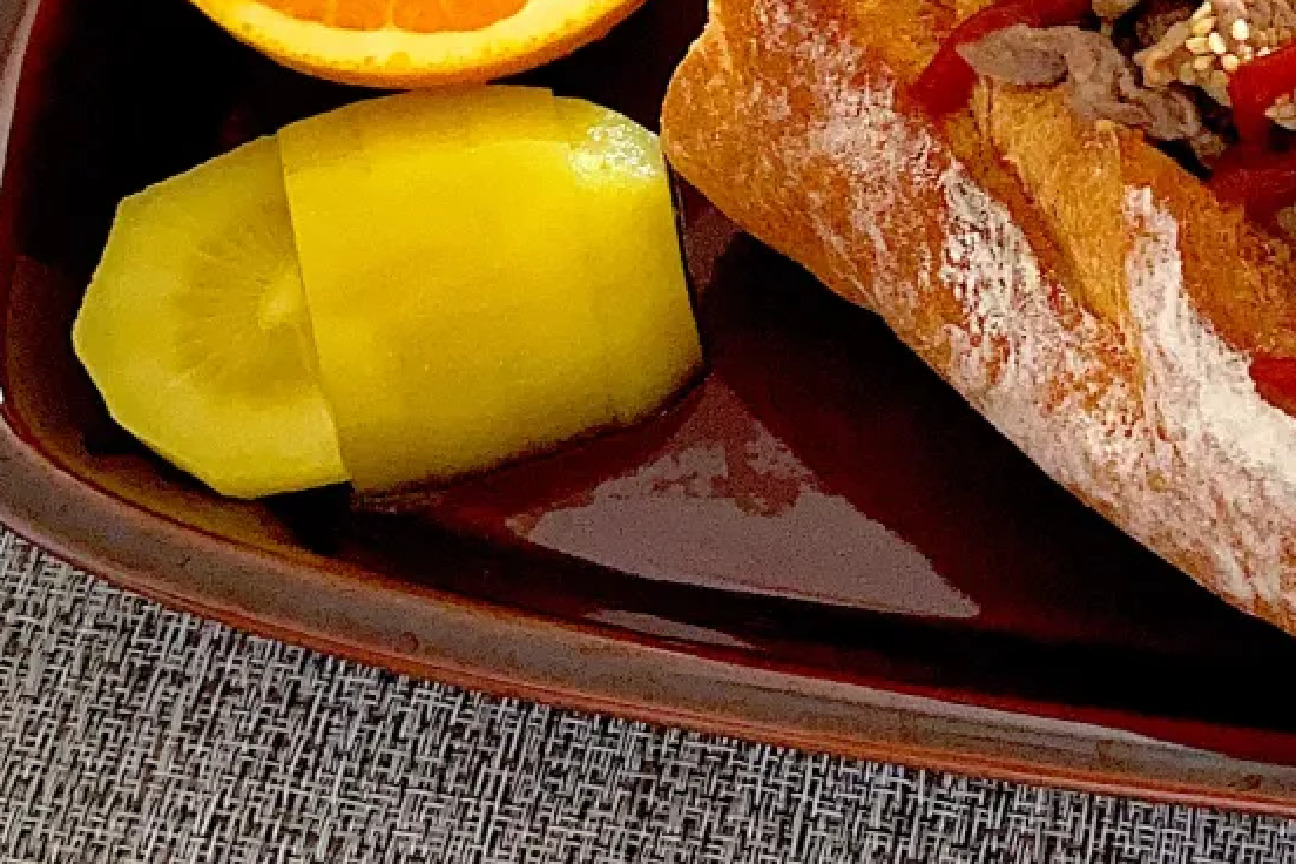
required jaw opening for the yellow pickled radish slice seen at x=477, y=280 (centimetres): 4.9
